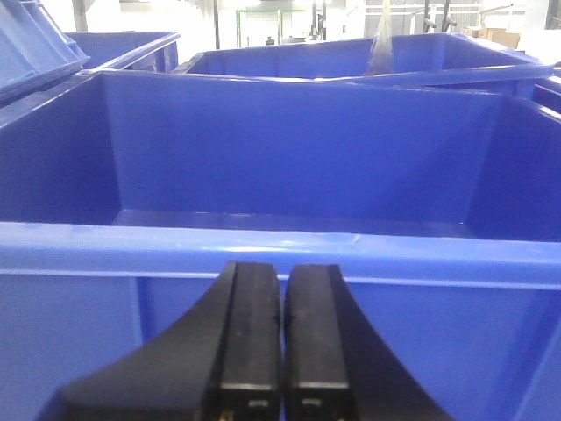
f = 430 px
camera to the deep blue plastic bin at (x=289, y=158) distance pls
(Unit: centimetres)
51.1

